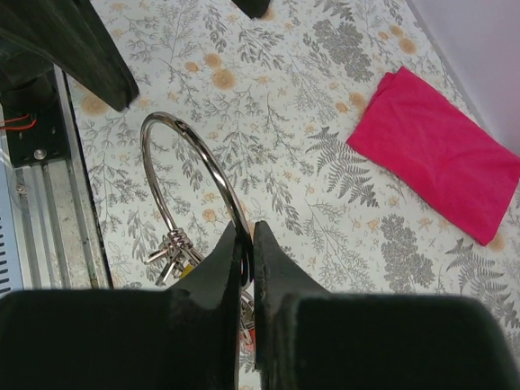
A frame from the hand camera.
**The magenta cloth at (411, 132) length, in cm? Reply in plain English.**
Along its longest axis, the magenta cloth at (411, 132) measures 29.7 centimeters.

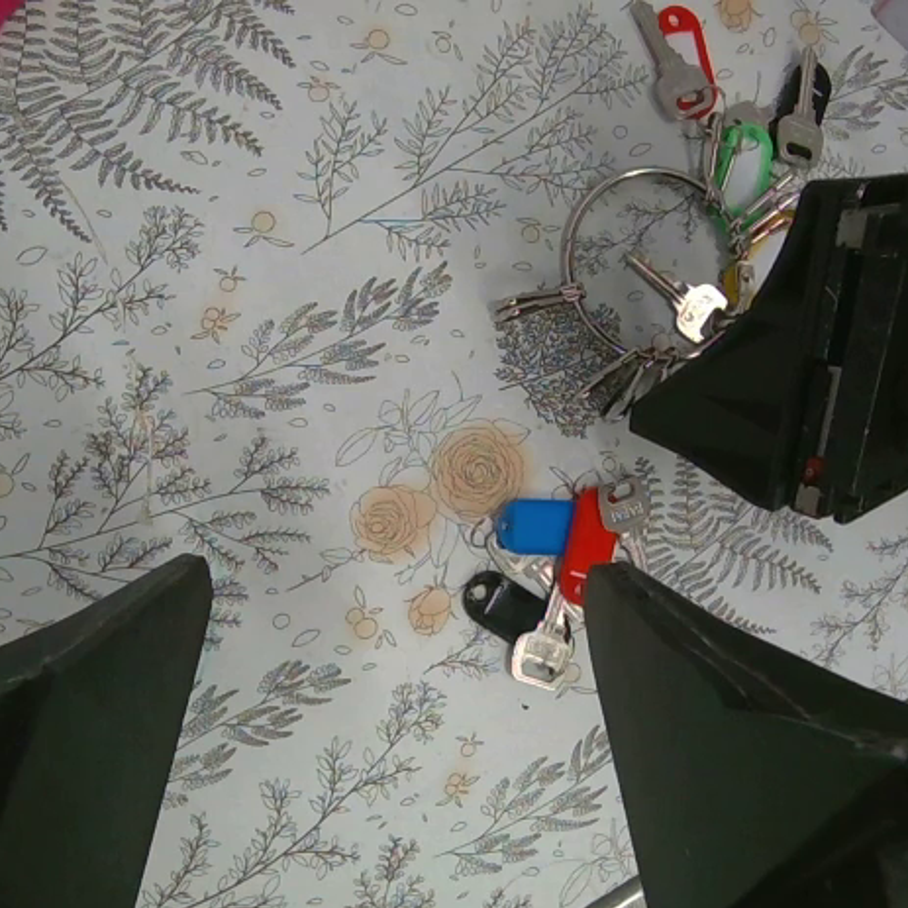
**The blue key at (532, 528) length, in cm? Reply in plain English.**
Along its longest axis, the blue key at (532, 528) measures 3.0 centimeters.

